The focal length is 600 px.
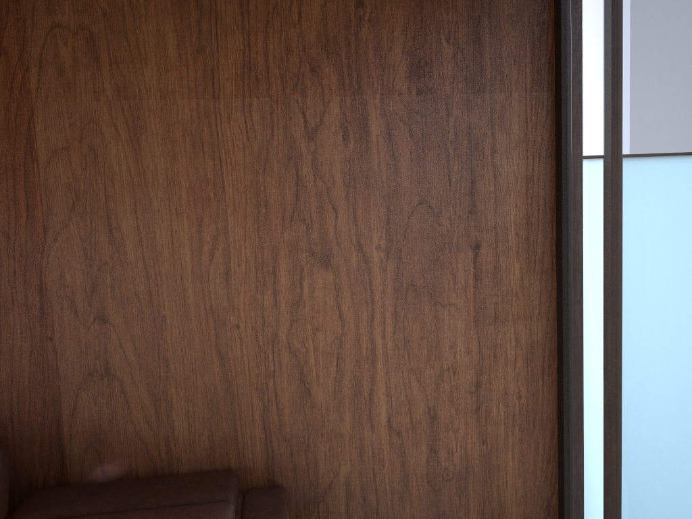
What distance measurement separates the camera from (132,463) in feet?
6.43

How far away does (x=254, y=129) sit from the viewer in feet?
6.26

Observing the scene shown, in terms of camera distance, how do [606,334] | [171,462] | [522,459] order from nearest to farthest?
[606,334]
[171,462]
[522,459]

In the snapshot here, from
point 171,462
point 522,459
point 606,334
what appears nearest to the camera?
point 606,334

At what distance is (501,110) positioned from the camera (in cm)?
201

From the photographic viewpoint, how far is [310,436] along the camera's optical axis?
2.03 metres

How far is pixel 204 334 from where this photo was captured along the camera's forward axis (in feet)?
6.40

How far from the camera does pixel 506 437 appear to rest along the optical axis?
2129 mm

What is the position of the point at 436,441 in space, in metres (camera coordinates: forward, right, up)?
(2.09, 0.28, -0.62)

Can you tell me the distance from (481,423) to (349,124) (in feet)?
3.70

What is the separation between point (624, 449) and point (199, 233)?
4.75ft

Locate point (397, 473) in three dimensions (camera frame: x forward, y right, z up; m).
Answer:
(2.09, 0.15, -0.73)

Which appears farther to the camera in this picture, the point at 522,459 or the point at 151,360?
the point at 522,459

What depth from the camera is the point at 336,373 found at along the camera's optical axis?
2.02 meters

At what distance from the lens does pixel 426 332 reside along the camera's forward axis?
205 centimetres

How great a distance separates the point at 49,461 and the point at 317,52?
5.14 feet

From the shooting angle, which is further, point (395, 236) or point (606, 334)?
point (395, 236)

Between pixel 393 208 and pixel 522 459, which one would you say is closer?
pixel 393 208

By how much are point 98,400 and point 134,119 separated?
0.90 m

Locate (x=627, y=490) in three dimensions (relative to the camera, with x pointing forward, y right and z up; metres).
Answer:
(1.76, 0.80, -0.67)

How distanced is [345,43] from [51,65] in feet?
2.95

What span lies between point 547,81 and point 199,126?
1.16m

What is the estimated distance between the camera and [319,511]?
6.76 feet
